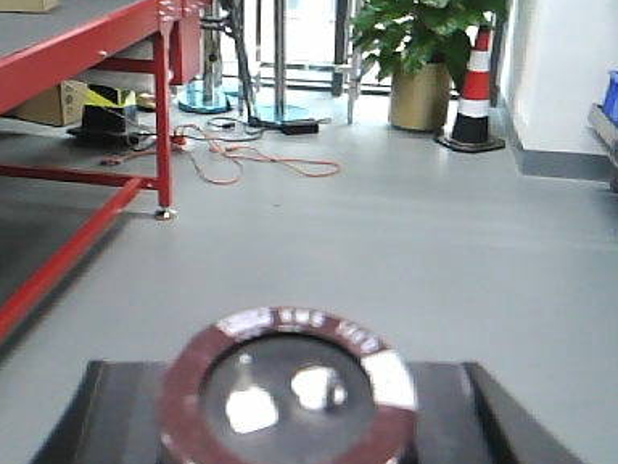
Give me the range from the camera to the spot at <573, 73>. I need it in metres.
roughly 3.181m
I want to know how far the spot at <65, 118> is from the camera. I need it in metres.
roughly 3.424m
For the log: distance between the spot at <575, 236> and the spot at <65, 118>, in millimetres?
roughly 2140mm
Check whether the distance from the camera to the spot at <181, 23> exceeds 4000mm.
no
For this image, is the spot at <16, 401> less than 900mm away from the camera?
no
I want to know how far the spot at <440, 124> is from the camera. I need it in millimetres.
roughly 3769mm
